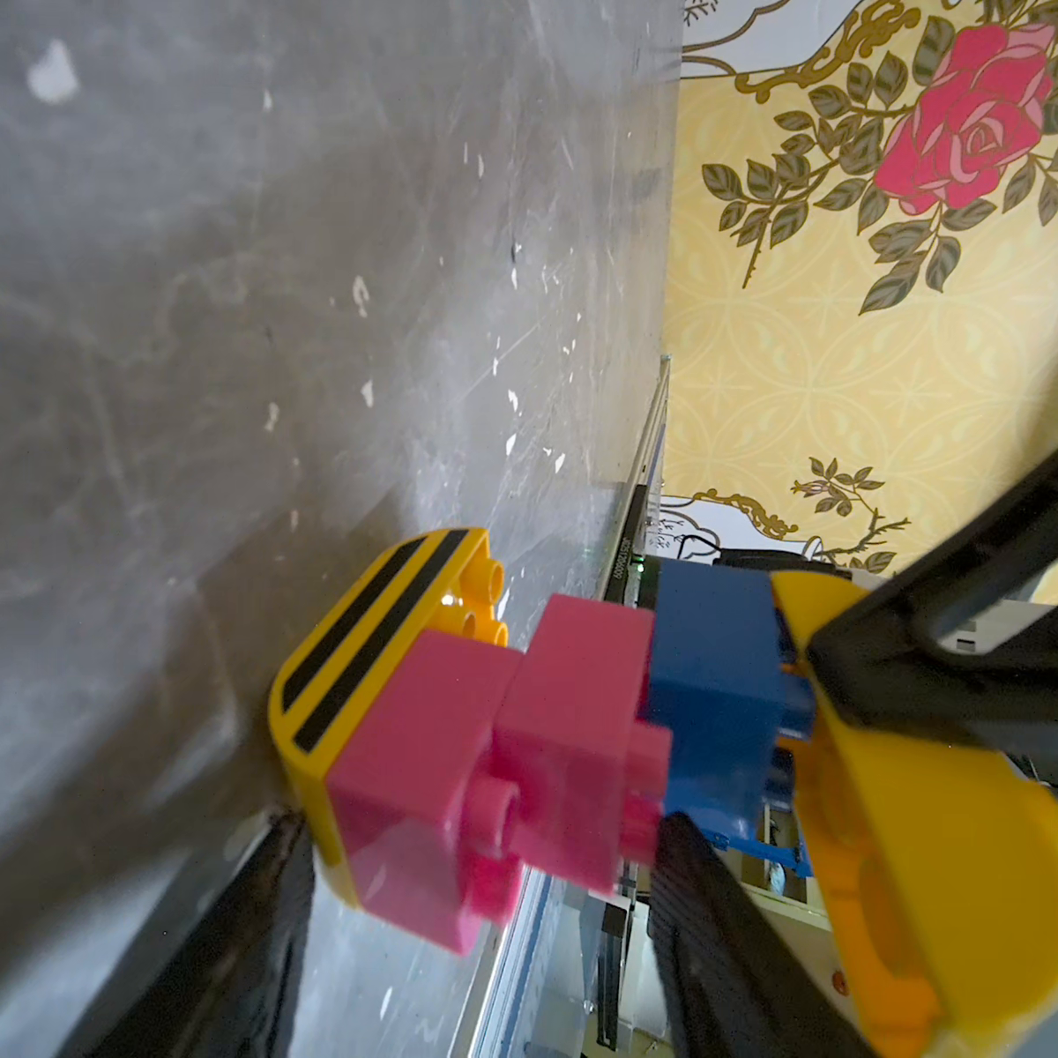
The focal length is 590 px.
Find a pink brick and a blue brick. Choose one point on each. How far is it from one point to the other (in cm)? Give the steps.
Pink brick: pixel (413, 779), depth ≈ 8.0 cm
Blue brick: pixel (709, 676), depth ≈ 9.1 cm
Difference across the image ≈ 4.6 cm
Depth difference = 9.1 − 8.0 = 1.1 cm
Total distance = √(difference across the image² + depth difference²) = √(4.6² + 1.1²) = 4.7 cm
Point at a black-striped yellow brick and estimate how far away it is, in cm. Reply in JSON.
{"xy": [348, 661], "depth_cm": 9.7}
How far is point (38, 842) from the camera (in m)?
0.064
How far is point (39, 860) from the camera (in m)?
0.064
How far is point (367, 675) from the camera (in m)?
0.094
